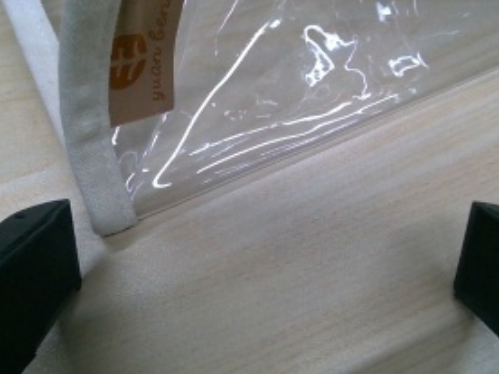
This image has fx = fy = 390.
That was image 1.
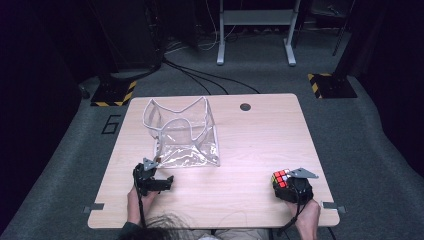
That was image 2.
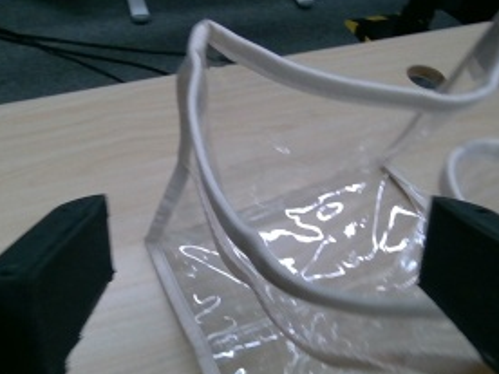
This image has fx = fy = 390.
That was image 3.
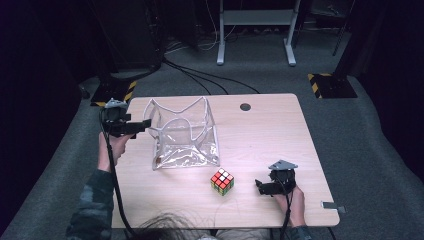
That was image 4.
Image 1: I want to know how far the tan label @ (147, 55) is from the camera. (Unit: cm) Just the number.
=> 8.7
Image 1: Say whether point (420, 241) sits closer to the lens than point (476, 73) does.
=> yes
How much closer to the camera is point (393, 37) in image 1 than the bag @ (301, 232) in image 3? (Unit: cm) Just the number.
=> 19.9
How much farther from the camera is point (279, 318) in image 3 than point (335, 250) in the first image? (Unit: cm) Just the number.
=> 18.8
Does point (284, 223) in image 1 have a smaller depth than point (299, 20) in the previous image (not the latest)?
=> yes
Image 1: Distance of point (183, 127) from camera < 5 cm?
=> no
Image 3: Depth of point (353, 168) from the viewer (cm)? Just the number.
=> 39.4
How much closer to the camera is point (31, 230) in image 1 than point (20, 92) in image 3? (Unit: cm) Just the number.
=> 122.4
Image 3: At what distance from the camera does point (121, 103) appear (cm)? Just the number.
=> 41.4
